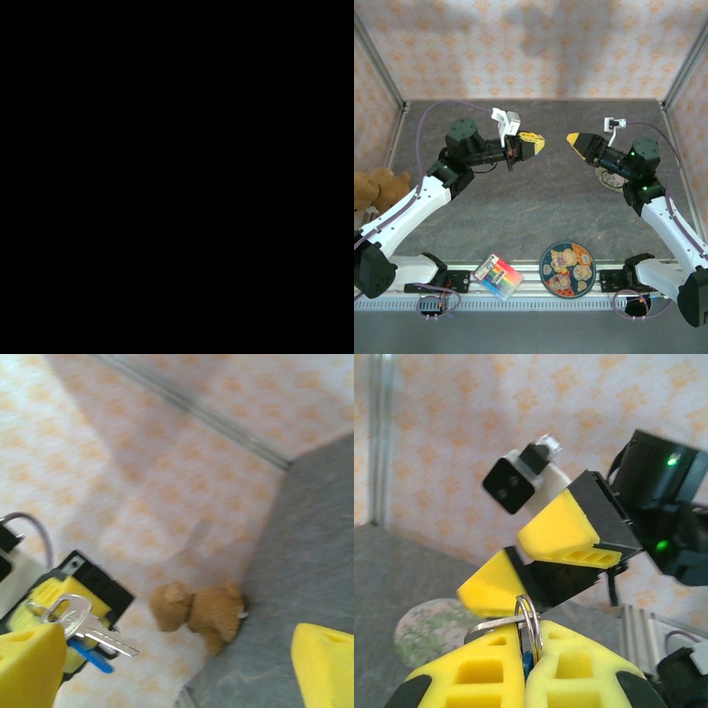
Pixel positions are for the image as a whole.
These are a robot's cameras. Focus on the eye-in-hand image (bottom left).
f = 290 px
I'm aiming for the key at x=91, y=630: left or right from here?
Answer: left
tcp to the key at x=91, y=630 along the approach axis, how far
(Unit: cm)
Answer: around 4.9 cm
